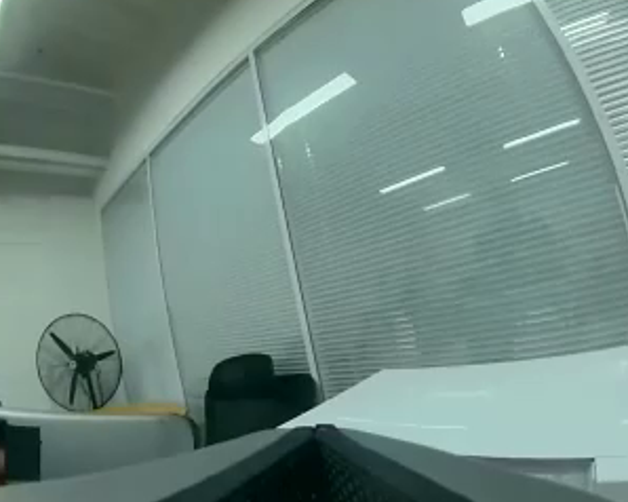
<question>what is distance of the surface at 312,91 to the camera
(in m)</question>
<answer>1.24 meters</answer>
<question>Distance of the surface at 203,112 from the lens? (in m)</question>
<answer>1.72 meters</answer>
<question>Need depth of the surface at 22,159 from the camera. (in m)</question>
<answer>2.20 meters</answer>
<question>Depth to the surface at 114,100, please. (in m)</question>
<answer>2.64 meters</answer>
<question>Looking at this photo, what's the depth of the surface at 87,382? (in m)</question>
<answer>1.93 meters</answer>
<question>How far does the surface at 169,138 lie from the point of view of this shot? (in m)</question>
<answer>1.95 meters</answer>
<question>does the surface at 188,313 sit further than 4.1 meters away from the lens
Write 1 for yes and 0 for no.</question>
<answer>0</answer>
